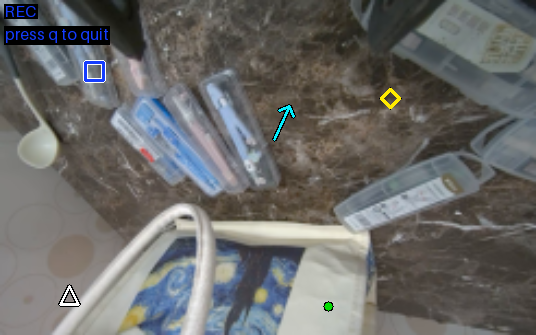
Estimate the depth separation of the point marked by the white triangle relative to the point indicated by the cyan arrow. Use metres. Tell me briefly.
The point marked by the white triangle sits 0.334m further back.
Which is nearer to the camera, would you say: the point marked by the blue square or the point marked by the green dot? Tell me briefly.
I'd say the point marked by the green dot.
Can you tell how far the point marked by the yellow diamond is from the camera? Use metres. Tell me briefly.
The camera is 0.195m from the point marked by the yellow diamond.
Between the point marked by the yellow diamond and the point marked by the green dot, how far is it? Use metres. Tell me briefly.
Roughly 0.181m.
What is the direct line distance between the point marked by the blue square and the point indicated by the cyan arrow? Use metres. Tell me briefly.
Roughly 0.246m in a straight line.
